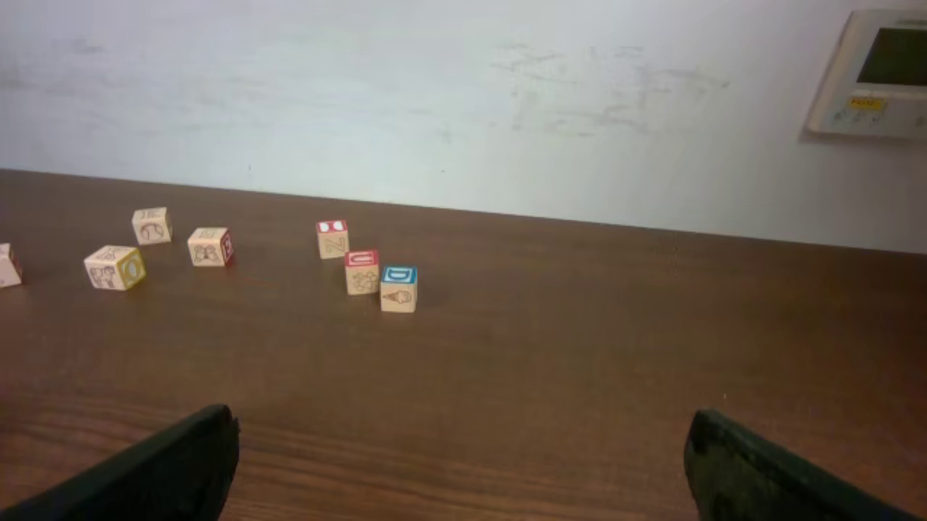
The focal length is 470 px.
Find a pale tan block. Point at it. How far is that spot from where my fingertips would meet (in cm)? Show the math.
Where the fingertips would meet: pixel (458, 431), depth ≈ 9.5 cm
Pale tan block: pixel (113, 265), depth ≈ 41.7 cm
Ahead = object depth - fingertip depth = 41.7 - 9.5 = 32.2 cm
Right of the fingertips ≈ -30.9 cm
Down from the fingertips ≈ -2.9 cm
Total distance = √(ahead² + right² + down²) = √(32.2² + (-30.9)² + (-2.9)²) = 44.7 cm
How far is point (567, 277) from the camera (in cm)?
50.1
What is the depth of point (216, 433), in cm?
8.7
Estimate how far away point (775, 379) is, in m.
0.375
